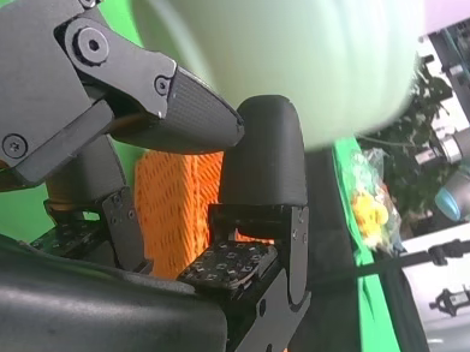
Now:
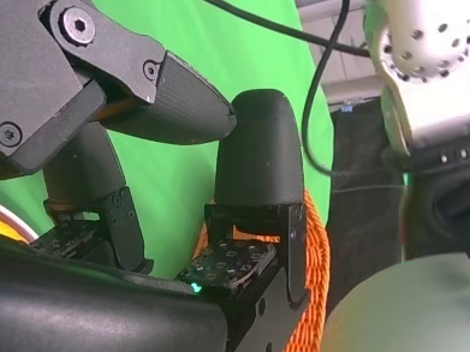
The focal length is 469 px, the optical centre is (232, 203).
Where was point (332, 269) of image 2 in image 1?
hidden
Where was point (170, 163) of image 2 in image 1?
hidden
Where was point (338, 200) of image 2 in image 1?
hidden
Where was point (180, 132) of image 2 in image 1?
on the gripper
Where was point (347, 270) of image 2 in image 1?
hidden
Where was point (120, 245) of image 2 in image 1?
on the gripper
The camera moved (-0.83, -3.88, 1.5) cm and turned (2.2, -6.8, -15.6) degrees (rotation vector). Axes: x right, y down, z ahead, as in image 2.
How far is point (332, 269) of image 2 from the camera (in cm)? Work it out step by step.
Match in image 1: hidden, so can't triangulate
Depth by eye ≈ 110.0 cm
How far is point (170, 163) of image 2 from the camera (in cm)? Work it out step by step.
Match in image 1: hidden, so can't triangulate
Depth by eye ≈ 42.4 cm
